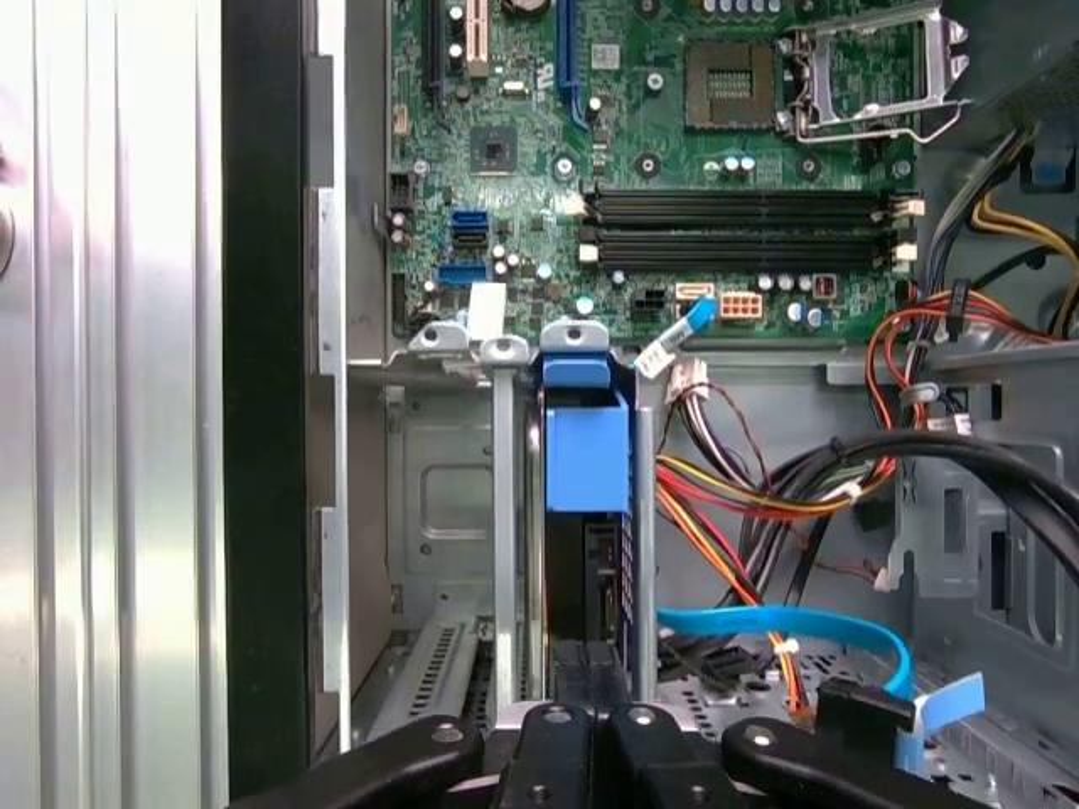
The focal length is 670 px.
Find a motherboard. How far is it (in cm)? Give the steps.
Location: (597, 155)
Opposite edges: (391, 171), (916, 171)
Apparent size = 916 - 391 = 525 px
Physical size ≈ 24.6 cm
Depth = focal length × physical size / apparent size = 670 × 24.6 / 525 = 31.4 cm
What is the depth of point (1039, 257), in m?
0.32
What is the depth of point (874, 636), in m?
0.17
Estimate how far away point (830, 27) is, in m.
0.30
